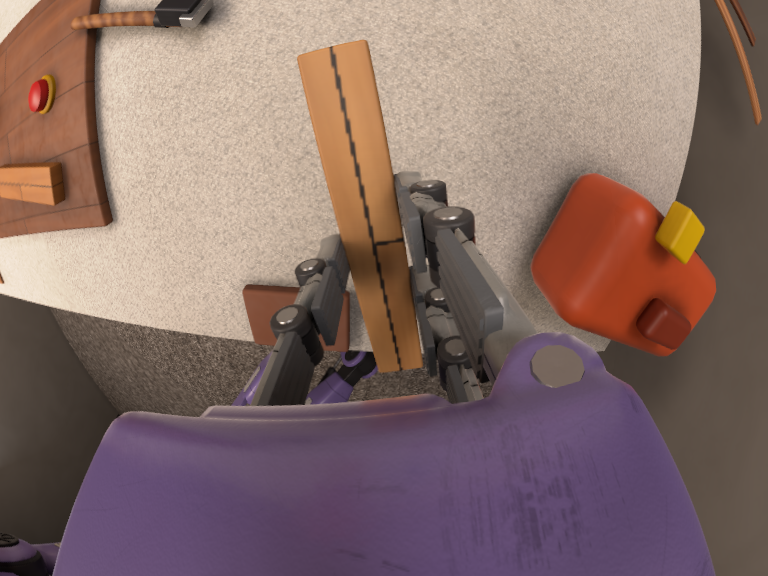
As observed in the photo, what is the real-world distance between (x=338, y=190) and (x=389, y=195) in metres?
0.02

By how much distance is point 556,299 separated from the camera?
305 mm

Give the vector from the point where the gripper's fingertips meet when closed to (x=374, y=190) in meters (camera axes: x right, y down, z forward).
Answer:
(0.000, -0.033, -0.010)

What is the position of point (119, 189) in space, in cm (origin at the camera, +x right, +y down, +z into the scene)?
(-41.2, -15.4, 31.8)

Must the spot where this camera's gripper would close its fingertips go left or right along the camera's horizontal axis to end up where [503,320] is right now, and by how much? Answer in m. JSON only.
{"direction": "right", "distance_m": 0.025}

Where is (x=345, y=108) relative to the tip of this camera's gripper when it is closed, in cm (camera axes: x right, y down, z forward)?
(-1.3, -6.6, -3.2)

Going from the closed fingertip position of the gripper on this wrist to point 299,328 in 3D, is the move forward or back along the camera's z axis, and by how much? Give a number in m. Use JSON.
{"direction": "back", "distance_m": 0.048}

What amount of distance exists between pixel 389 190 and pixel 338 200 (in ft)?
0.08

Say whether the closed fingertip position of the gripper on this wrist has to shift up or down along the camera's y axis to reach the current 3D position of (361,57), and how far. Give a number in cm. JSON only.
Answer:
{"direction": "up", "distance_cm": 8.5}

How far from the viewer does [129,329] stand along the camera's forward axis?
1514 mm

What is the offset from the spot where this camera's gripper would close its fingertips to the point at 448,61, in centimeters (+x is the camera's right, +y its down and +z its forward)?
(7.5, -23.6, 11.0)

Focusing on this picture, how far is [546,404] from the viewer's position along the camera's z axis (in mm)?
28

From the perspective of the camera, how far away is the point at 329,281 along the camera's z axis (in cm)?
12.2

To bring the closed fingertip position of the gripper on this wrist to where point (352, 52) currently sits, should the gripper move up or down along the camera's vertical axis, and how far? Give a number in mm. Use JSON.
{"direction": "up", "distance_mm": 88}

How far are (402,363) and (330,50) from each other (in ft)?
0.62

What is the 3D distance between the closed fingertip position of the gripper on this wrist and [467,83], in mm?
267

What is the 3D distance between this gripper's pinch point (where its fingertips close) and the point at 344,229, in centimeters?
2.3

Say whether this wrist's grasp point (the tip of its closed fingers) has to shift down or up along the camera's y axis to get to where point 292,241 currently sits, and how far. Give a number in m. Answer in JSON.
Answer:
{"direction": "up", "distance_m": 0.049}

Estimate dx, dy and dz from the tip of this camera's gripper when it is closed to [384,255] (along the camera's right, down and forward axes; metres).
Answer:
(0.004, -0.004, 0.009)

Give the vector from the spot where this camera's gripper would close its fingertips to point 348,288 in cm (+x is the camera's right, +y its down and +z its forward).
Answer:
(-4.6, 1.4, 27.5)
